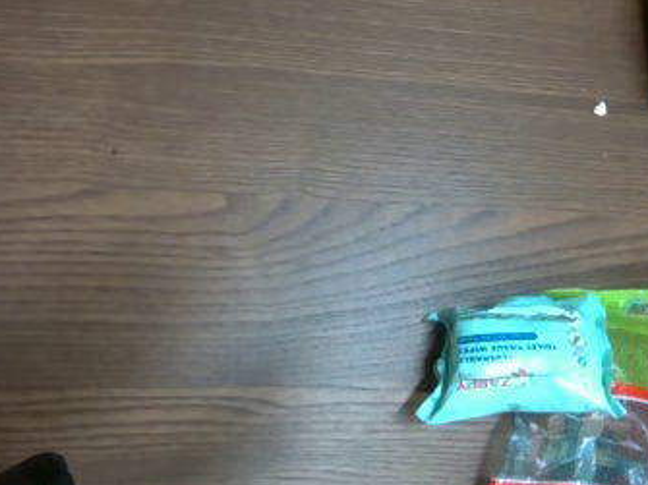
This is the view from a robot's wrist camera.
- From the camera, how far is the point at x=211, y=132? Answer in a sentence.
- Looking through the camera, the point at x=211, y=132 is about 42.7 centimeters away.
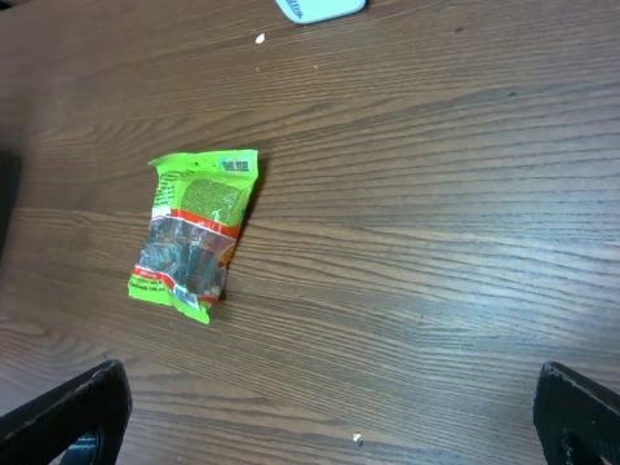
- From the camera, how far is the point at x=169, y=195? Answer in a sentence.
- Looking through the camera, the point at x=169, y=195 is about 44.1 centimeters away.
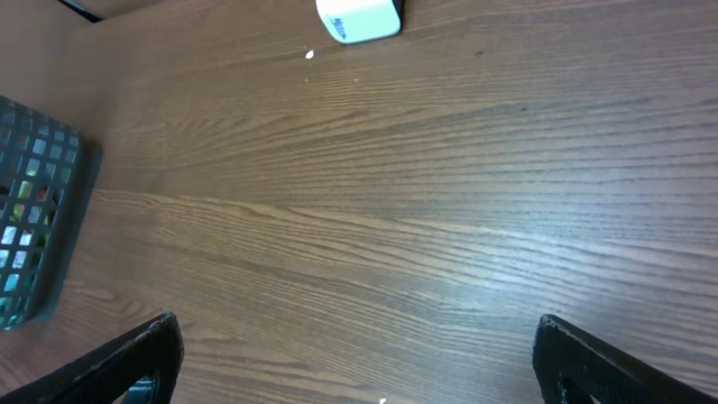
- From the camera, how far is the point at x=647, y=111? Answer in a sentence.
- Looking through the camera, the point at x=647, y=111 is about 29.3 centimeters away.
